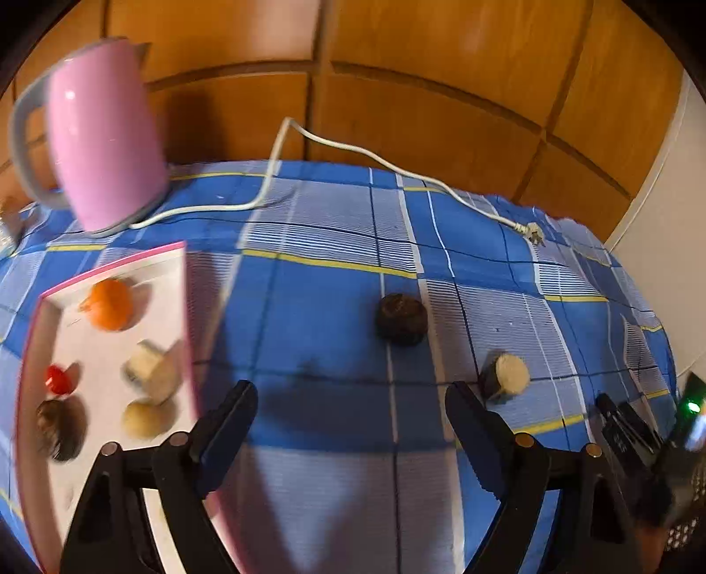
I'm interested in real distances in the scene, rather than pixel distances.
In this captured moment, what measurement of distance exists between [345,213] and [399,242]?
71mm

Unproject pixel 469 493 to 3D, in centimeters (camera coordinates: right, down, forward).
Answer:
(8.1, 12.7, 13.9)

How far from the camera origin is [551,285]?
11.15 inches

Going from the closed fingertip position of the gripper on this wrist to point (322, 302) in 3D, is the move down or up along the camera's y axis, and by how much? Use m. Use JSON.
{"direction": "up", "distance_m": 0.038}

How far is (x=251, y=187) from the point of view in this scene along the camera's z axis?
299mm

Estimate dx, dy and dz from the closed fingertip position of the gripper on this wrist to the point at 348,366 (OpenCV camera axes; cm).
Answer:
(-0.1, 0.7, 5.7)

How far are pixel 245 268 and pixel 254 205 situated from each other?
9.6 cm

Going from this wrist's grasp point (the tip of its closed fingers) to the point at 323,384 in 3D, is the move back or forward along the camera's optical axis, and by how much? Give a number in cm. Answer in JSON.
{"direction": "forward", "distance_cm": 4.6}

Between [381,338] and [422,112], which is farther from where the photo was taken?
[422,112]

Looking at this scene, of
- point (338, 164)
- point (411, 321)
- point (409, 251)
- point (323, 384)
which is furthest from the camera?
point (338, 164)

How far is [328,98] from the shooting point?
0.304 m

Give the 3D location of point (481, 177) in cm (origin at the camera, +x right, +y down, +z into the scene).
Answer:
(22.9, -22.7, 39.6)

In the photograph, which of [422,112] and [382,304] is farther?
[422,112]

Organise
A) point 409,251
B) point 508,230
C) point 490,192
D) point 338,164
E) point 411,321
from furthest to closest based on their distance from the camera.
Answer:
point 490,192 → point 338,164 → point 508,230 → point 409,251 → point 411,321

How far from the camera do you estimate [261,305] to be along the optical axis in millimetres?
204

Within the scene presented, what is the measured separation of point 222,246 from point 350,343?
0.151m

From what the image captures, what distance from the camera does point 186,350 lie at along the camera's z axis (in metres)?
0.138

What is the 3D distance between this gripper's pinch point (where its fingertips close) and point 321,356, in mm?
62

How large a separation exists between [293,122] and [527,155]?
39.1cm

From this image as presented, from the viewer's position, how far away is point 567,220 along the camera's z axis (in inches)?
17.05

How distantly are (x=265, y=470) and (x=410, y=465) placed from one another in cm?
9.0

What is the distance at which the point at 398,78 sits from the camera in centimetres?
27.7

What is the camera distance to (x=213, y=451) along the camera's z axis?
66 mm

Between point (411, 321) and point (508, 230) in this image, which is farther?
point (508, 230)

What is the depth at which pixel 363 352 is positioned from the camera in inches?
7.76

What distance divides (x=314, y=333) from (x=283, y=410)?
2.45 inches

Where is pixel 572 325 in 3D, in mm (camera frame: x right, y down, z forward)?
(280, 24, 257)
